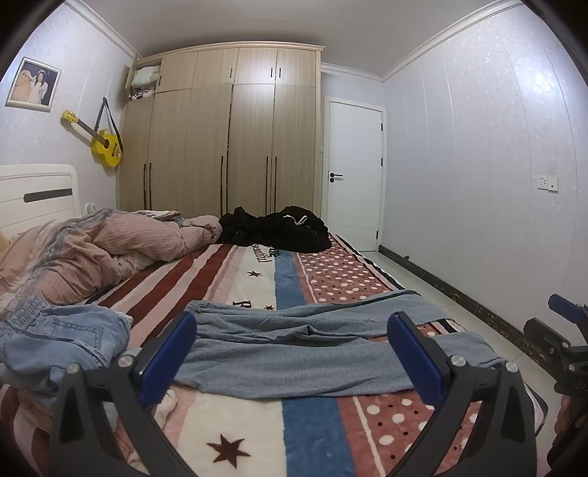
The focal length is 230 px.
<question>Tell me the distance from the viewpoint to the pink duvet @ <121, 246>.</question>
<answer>26.6 inches.</answer>
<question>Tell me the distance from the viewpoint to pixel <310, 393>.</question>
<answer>11.3 inches.</answer>
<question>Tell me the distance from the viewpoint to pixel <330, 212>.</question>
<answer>110.5 inches.</answer>
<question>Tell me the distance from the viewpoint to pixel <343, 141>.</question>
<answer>102.1 inches.</answer>
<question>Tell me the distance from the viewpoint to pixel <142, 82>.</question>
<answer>59.2 inches.</answer>
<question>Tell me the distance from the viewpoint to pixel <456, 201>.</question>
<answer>60.4 inches.</answer>
